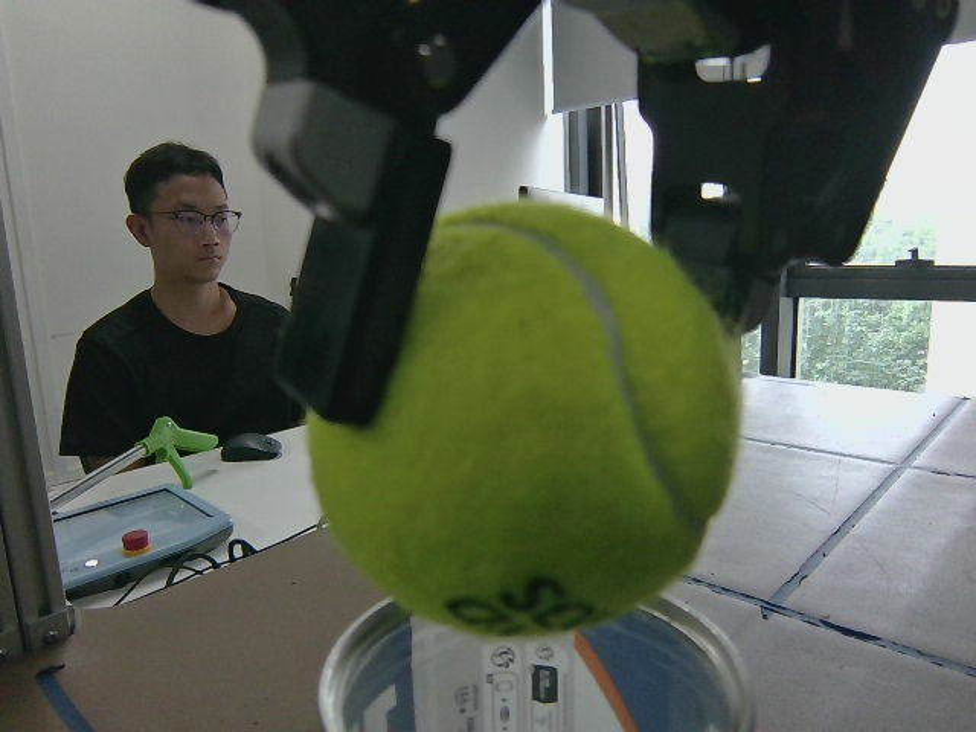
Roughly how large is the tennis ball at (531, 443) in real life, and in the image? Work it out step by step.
Actual span: about 9.0 cm
Edges: (420, 615), (657, 249)
Apparent span = sqrt((657 - 420)^2 + (615 - 249)^2) = 436 px
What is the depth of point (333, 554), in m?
0.658
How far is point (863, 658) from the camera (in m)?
0.469
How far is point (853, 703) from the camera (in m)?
0.427
